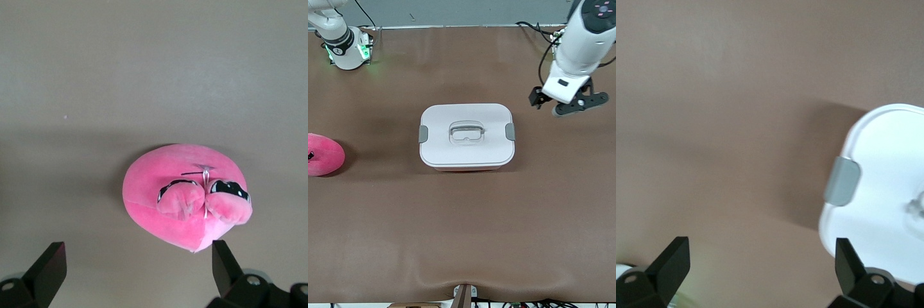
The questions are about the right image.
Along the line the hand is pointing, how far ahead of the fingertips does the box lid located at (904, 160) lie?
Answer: The forward distance from the fingertips along the tool axis to the box lid located at (904, 160) is 15.6 cm.
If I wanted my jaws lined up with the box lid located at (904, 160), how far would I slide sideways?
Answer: I need to move sideways to line up with the box lid located at (904, 160), and the move is 17.1 cm right.
